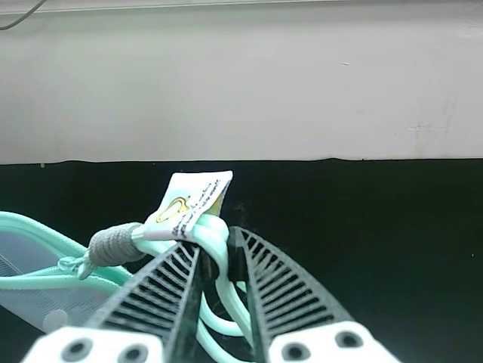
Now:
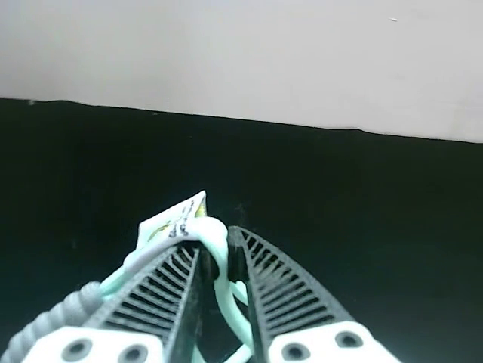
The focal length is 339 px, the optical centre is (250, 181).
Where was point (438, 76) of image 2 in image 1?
[395, 104]
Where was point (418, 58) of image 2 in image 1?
[375, 92]
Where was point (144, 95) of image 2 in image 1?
[143, 148]
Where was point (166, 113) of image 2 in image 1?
[163, 162]
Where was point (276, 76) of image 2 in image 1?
[256, 119]
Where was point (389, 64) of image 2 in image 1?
[351, 100]
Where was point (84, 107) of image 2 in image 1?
[90, 164]
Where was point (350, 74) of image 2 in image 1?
[320, 111]
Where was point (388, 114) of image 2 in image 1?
[359, 142]
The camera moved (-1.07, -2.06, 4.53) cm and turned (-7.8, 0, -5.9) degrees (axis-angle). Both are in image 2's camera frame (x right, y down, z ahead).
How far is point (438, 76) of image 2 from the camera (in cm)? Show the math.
Match in image 1: (395, 104)
Lens distortion: small
With the camera's turn undone = (395, 104) rotated by (7.8, 0, 5.9) degrees = (410, 70)
Parallax in x = 410 - 438 = -28 px
Pixels from centre = 410 - 250 = 160 px
Depth = (focal length * move right - pixels from centre * move ahead) / parallax = (339 * (-1.07) - 160 * 4.53) / (-28) = (-362.73 - 724.8) / (-28) = -1087.53 / (-28) = 38.8 cm
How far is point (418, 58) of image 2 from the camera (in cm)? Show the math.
Match in image 1: (375, 92)
Lens distortion: small
With the camera's turn undone = (375, 92) rotated by (7.8, 0, 5.9) degrees = (392, 55)
Parallax in x = 392 - 418 = -26 px
Pixels from centre = 392 - 250 = 142 px
Depth = (focal length * move right - pixels from centre * move ahead) / parallax = (339 * (-1.07) - 142 * 4.53) / (-26) = (-362.73 - 643.26) / (-26) = -1005.99 / (-26) = 38.7 cm
